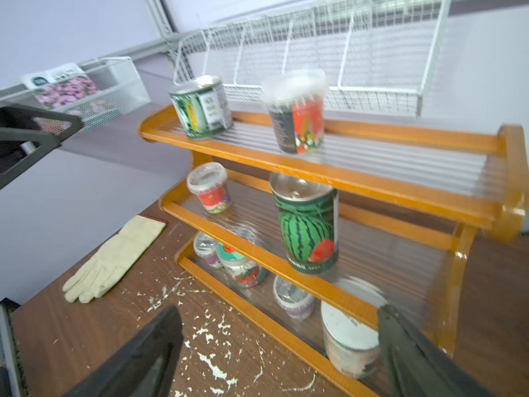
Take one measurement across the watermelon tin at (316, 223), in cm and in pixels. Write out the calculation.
Actual size: about 6.4 cm
Edge pixels: (280, 224), (337, 223)
Size in the image = sqrt((337 - 280)^2 + (224 - 223)^2) = 57 px
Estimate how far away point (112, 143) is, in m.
0.677
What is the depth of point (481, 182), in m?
0.166
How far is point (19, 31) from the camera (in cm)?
49.5
